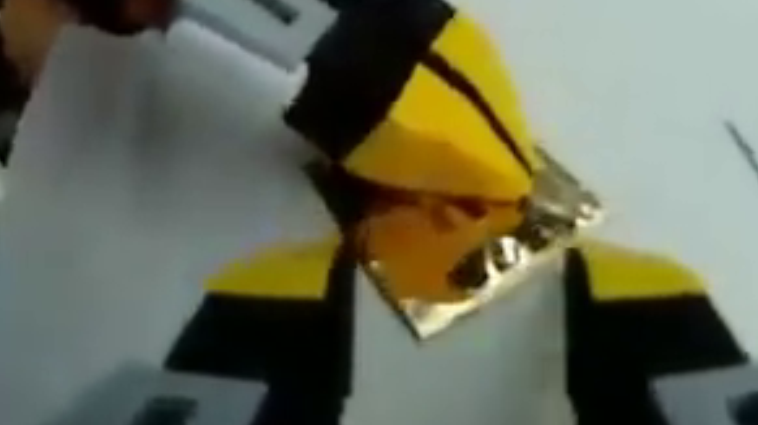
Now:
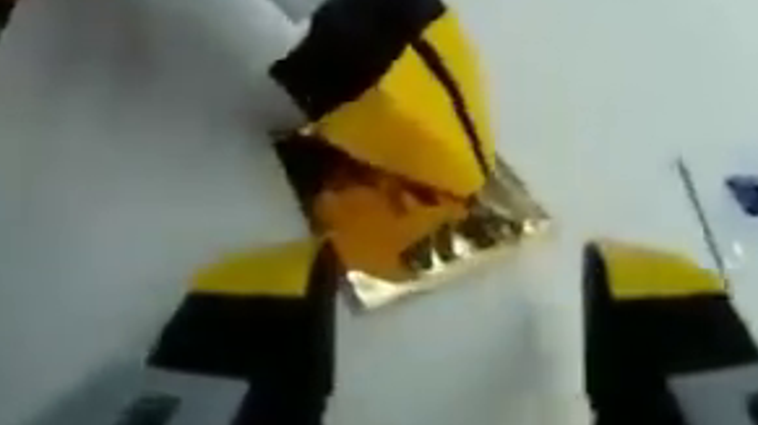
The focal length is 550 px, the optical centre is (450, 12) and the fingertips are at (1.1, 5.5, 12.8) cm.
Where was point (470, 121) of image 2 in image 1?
[501, 125]
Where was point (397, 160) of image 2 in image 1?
[433, 179]
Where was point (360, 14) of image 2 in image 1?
[358, 44]
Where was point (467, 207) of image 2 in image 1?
[520, 210]
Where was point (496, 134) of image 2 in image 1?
[531, 130]
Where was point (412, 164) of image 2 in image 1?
[450, 180]
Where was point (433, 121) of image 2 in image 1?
[462, 134]
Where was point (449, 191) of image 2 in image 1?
[496, 198]
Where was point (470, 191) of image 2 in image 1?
[519, 194]
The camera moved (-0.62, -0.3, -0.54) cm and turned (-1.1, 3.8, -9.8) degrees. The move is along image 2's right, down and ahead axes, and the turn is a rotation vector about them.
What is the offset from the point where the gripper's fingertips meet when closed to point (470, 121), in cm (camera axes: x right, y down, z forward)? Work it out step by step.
In image 1: (501, 125)
Lens distortion: small
Without the rotation = (501, 125) rotated by (1.1, -3.8, 9.8) degrees = (446, 118)
Shift in x = 446 - 470 = -24 px
Pixels from centre = 446 - 450 = -4 px
Depth = (focal length × move right - pixels from centre × move ahead) / shift = (550 × (-0.62) - (-4) × (-0.54)) / (-24) = (-341 - 2.16) / (-24) = -343.16 / (-24) = 14.3 cm
Right of the camera = (x - centre x) × depth / focal length = (470 - 450) × 14.3 / 550 = 0.5 cm
Down from the camera = (y - centre y) × depth / focal length = (121 - 12) × 14.3 / 550 = 2.8 cm
From the fingertips = (right, down, depth) - fingertips = (0.5, 2.8, 14.3) - (1.1, 5.5, 12.8) = (-0.6, -2.7, 1.5) cm
Between the fingers? no
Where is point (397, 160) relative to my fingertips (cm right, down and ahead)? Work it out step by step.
In image 1: (433, 179)
Lens distortion: small
Without the rotation = (433, 179) rotated by (1.1, -3.8, 9.8) degrees = (369, 160)
Shift in x = 369 - 397 = -28 px
Pixels from centre = 369 - 450 = -81 px
Depth = (focal length × move right - pixels from centre × move ahead) / shift = (550 × (-0.62) - (-81) × (-0.54)) / (-28) = (-341 - 43.74) / (-28) = -384.74 / (-28) = 13.7 cm
Right of the camera = (x - centre x) × depth / focal length = (397 - 450) × 13.7 / 550 = -1.3 cm
Down from the camera = (y - centre y) × depth / focal length = (160 - 12) × 13.7 / 550 = 3.7 cm
From the fingertips = (right, down, depth) - fingertips = (-1.3, 3.7, 13.7) - (1.1, 5.5, 12.8) = (-2.4, -1.8, 0.9) cm
Between the fingers? maybe
